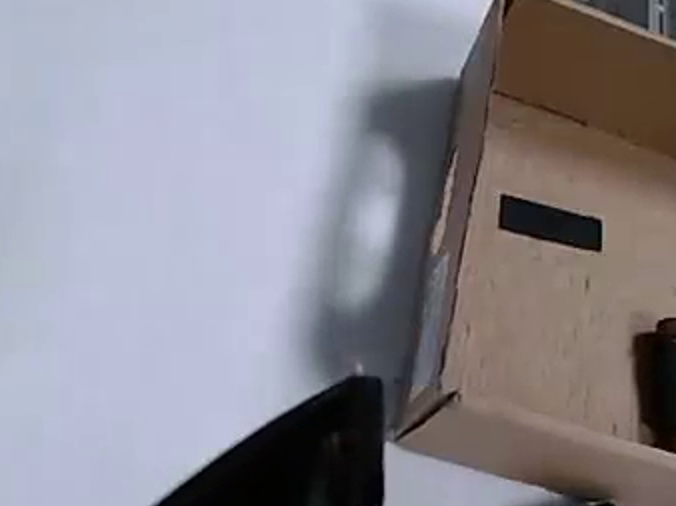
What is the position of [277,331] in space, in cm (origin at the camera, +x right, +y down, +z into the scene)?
(-2.3, 3.0, 34.6)

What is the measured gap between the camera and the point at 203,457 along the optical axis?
0.32m

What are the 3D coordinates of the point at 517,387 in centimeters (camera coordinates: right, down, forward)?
(7.2, 5.4, 35.7)

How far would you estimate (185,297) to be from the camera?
0.34 meters

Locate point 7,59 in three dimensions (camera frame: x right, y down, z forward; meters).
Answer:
(-0.129, -0.076, 0.370)

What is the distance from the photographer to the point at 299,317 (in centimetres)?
35.1

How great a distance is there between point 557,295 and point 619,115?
96mm

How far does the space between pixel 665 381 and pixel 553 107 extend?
0.14 m

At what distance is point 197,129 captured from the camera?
1.236 feet

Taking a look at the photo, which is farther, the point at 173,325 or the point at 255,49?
the point at 255,49

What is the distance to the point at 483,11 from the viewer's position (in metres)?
0.44

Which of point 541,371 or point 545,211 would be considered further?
point 545,211

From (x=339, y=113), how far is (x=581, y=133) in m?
0.12

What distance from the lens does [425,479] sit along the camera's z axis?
33.4cm

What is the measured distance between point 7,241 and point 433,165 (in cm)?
17.3

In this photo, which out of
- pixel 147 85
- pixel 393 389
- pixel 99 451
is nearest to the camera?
pixel 99 451

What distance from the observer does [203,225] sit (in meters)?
0.36

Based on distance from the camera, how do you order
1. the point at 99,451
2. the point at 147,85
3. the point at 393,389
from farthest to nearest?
the point at 147,85
the point at 393,389
the point at 99,451

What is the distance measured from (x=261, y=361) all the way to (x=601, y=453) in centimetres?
12.8

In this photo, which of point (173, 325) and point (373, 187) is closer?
point (173, 325)

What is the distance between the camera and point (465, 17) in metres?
0.44

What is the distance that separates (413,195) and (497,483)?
0.412ft

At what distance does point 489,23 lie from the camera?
37.0 centimetres
